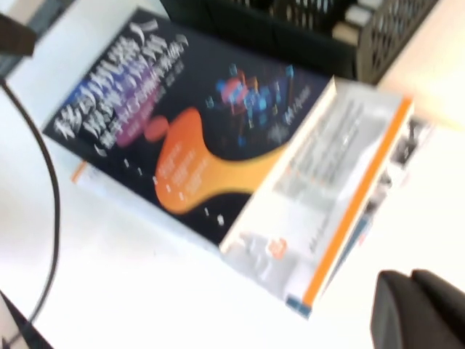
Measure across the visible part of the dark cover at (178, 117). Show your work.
Actual size ≈ 16.0 cm
Edge pixels: (132, 189), (226, 44)
Apparent size = sqrt((226 - 132)^2 + (189 - 44)^2) = 173 px
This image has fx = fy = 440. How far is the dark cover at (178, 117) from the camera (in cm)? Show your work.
Depth = focal length * actual size / apparent size = 440 * 16.0 / 173 = 40.7 cm
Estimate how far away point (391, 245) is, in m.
0.34
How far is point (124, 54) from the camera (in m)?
0.44
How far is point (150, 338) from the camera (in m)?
0.39
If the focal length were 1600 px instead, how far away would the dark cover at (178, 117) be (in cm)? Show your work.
Depth = focal length * actual size / apparent size = 1600 * 16.0 / 173 = 148.0 cm
